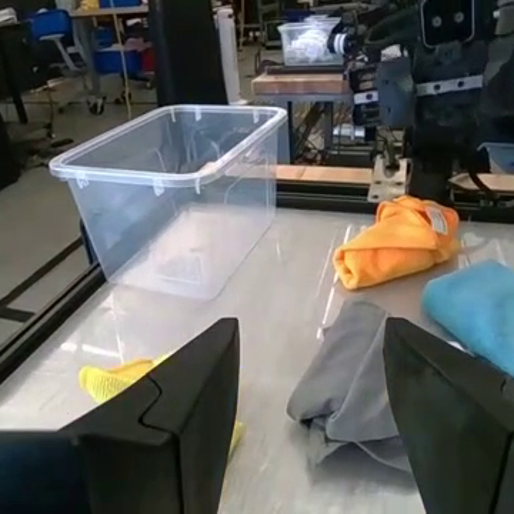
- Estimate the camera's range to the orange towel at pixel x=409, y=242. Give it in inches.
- 19.3 in.
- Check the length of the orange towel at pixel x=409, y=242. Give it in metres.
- 0.139 m.
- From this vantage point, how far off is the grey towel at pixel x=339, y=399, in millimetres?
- 320 mm.
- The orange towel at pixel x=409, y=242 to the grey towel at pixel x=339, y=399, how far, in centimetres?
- 22.7 cm.
